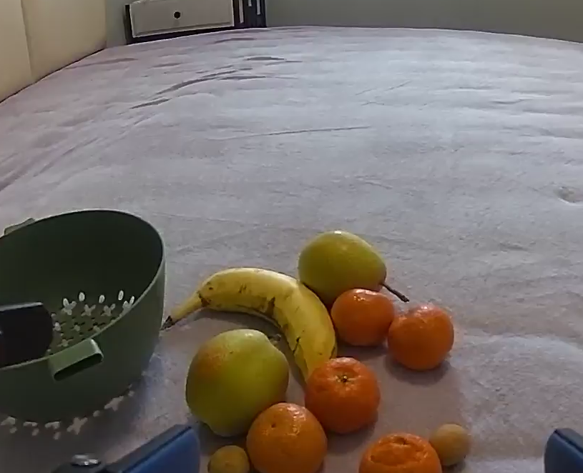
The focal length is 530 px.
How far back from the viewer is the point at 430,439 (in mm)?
291

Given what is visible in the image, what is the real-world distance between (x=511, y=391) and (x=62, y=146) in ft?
2.725

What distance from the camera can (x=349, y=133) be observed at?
2.522 feet

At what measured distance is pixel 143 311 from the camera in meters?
0.335

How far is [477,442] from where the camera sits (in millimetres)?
296

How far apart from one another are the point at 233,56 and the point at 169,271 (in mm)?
985

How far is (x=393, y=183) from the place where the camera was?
61.2 cm

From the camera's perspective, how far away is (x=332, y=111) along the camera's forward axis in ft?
2.857

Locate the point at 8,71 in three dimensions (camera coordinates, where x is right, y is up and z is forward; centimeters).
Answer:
(-81.9, 48.8, 133.5)

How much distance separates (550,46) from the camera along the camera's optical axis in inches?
52.13

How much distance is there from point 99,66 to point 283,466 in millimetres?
1474

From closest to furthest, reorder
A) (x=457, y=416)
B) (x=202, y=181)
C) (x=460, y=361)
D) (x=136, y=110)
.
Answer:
(x=457, y=416), (x=460, y=361), (x=202, y=181), (x=136, y=110)

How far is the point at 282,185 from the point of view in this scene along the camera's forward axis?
25.08 inches

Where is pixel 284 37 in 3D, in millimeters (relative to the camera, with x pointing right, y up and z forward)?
(-36, 594, 1525)

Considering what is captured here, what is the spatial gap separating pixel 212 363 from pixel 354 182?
1.165 feet

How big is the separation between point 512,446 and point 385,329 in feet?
0.410

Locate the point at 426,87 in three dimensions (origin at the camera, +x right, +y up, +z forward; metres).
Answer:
(0.244, 0.285, 0.960)

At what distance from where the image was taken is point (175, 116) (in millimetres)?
927

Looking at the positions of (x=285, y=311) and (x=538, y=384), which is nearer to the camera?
(x=538, y=384)

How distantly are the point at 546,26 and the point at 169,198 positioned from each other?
2.086 m

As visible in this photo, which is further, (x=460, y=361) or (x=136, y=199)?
(x=136, y=199)

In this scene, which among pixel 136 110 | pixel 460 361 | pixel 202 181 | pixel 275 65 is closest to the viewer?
pixel 460 361

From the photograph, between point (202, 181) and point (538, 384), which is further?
point (202, 181)
